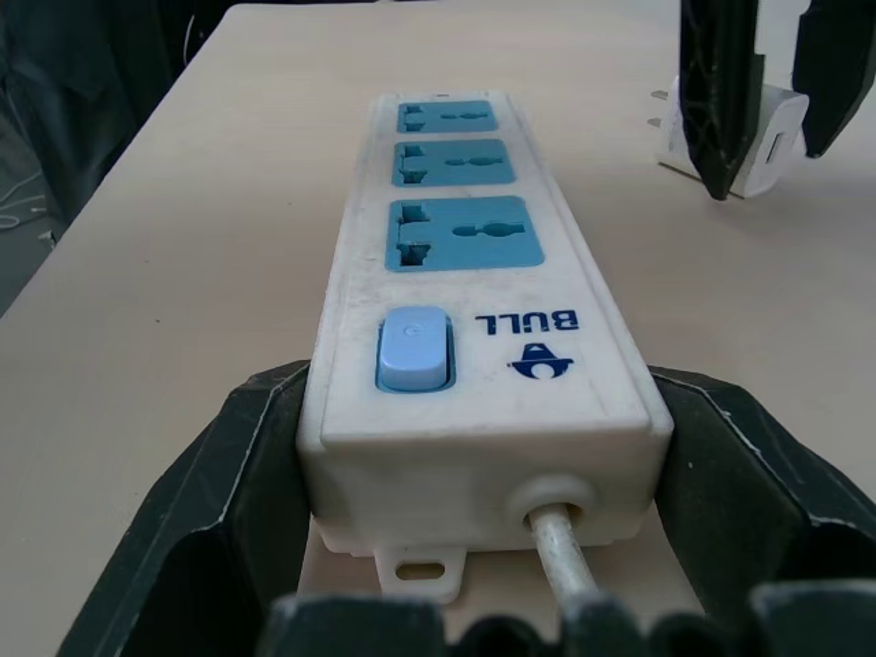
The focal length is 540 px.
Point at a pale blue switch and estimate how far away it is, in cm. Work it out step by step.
Position in the image: (412, 348)
Endpoints: (378, 349), (452, 349)
Span in the image = 452 - 378 = 74 px
True span ≈ 1.1 cm
Distance from the camera = focal length × true span / span in the image = 540 × 1.1 / 74 = 8.0 cm
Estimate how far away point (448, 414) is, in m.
0.077
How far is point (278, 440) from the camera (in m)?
0.072
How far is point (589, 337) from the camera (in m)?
0.089
